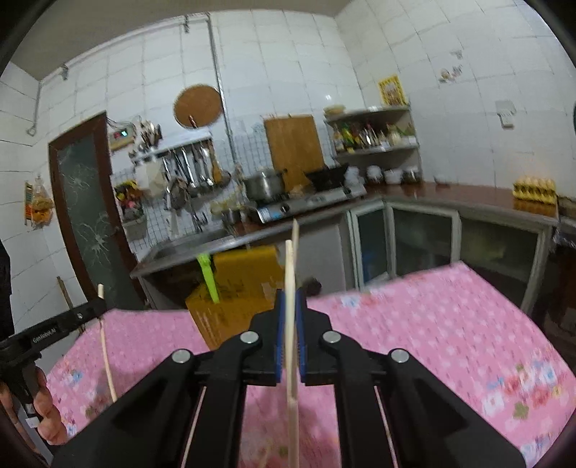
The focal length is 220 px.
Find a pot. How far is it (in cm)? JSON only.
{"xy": [265, 185], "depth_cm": 125.1}
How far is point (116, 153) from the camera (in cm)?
114.8
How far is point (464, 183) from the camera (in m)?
1.189
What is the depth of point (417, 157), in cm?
149.6
